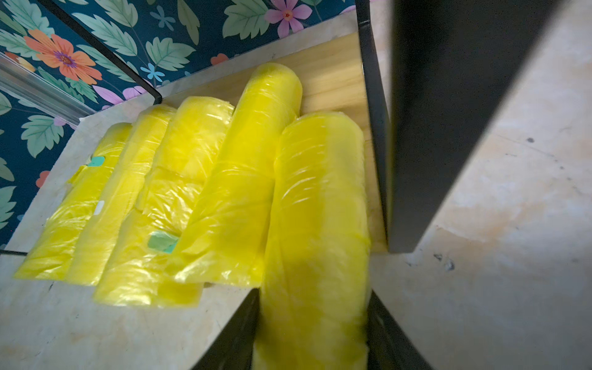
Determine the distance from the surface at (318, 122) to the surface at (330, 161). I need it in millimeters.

27

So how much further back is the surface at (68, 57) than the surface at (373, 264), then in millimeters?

218

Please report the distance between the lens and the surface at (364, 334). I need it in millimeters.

78

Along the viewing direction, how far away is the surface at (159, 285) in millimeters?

113

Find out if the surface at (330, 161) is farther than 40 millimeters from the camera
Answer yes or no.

Yes.

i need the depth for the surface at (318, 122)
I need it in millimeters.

120

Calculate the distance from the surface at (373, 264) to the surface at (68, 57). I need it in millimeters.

546

